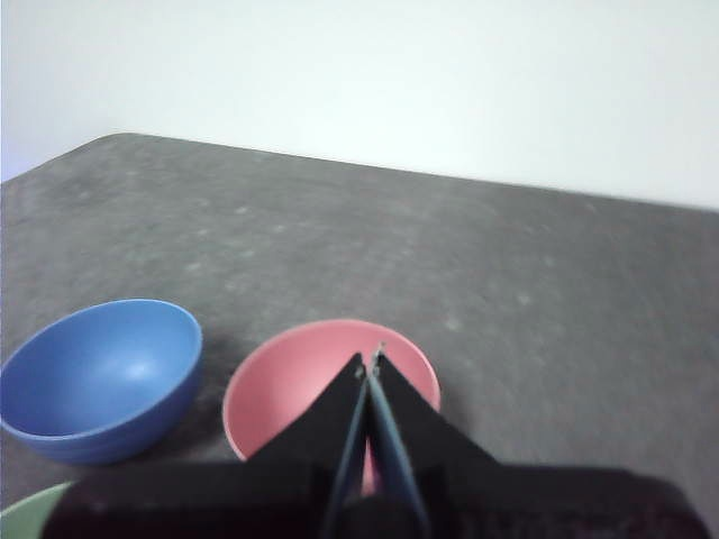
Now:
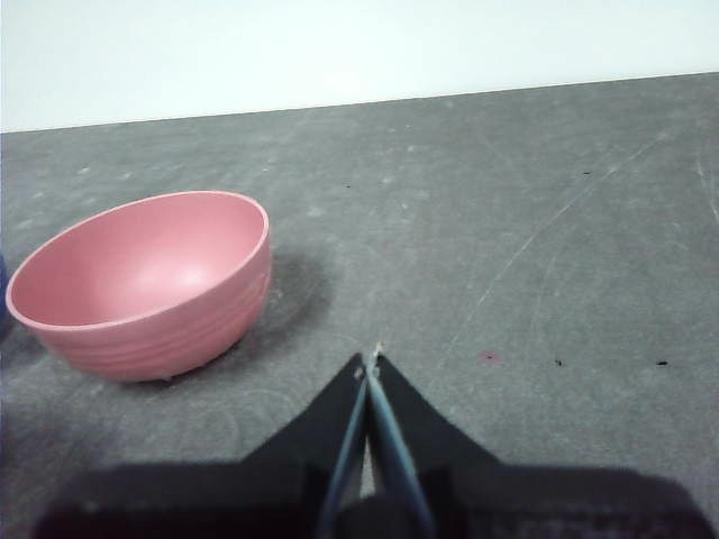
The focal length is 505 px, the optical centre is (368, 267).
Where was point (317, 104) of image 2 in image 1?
[455, 174]
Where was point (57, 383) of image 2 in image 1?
hidden
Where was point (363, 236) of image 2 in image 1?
[499, 370]
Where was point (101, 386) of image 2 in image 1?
hidden
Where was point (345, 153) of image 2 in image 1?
[482, 250]
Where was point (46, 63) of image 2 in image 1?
[216, 89]
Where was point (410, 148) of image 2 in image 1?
[548, 261]
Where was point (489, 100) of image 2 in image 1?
[632, 211]
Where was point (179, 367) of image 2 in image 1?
hidden
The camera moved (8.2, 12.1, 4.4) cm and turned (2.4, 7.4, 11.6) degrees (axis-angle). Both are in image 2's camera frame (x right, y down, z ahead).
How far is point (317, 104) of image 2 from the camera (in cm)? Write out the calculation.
In image 1: (455, 174)
Lens distortion: small
With the camera's turn undone = (455, 174) rotated by (-2.4, -7.4, -11.6) degrees = (371, 188)
Disparity in y = 188 − 104 = 84 px
Pixels from centre = 188 − 267 = -79 px
Depth = (focal length × move down − pixels from centre × move ahead) / disparity = (505 × 12.1 − (-79) × 4.4) / 84 = (6110.5 − (-347.6)) / 84 = 6458.1 / 84 = 76.9 cm
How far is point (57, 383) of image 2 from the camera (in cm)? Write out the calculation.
In image 1: hidden, so can't triangulate
Estimated depth ≈ 32.4 cm
